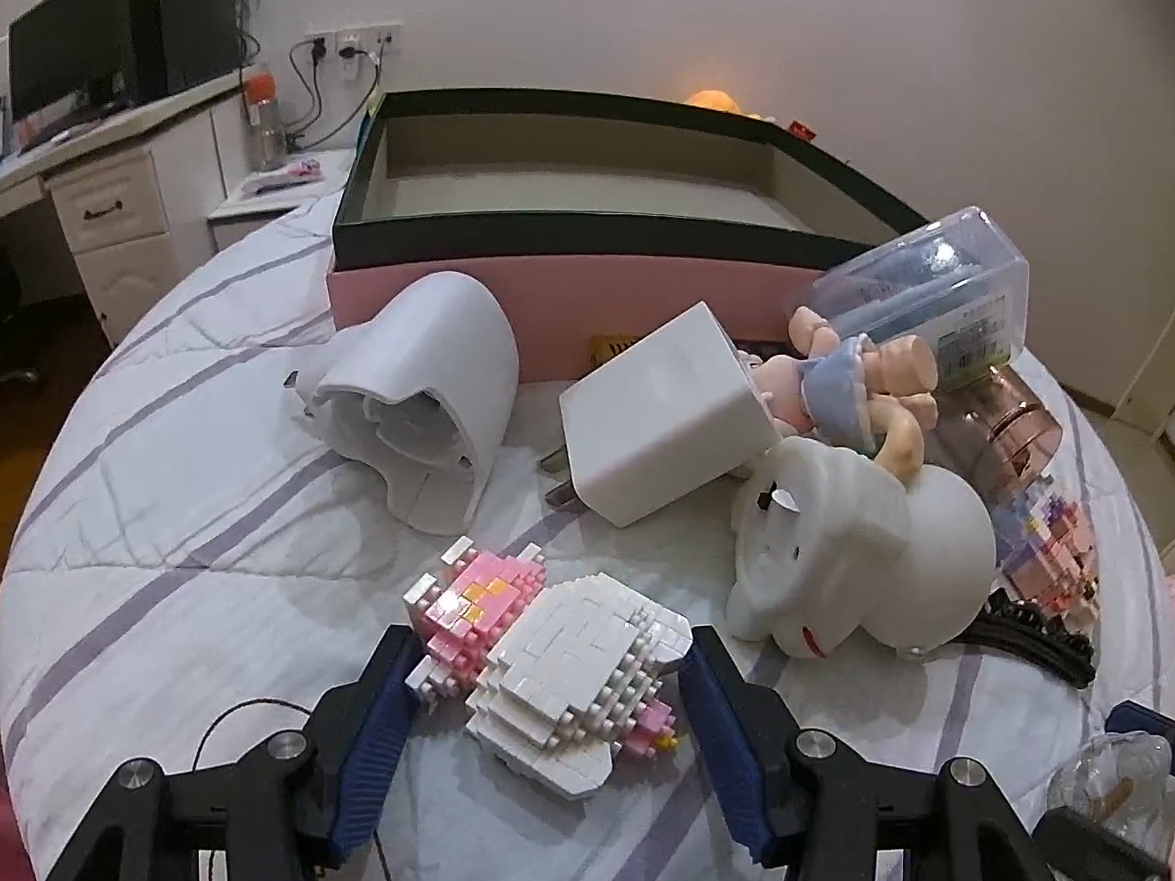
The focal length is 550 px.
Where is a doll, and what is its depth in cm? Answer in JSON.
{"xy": [864, 375], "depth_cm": 11.5}
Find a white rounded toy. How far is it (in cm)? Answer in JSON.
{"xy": [864, 562], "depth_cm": 9.5}
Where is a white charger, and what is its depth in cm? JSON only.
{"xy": [668, 411], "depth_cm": 12.5}
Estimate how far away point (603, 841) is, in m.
0.092
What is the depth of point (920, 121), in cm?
100.0
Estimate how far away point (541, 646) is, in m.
0.100
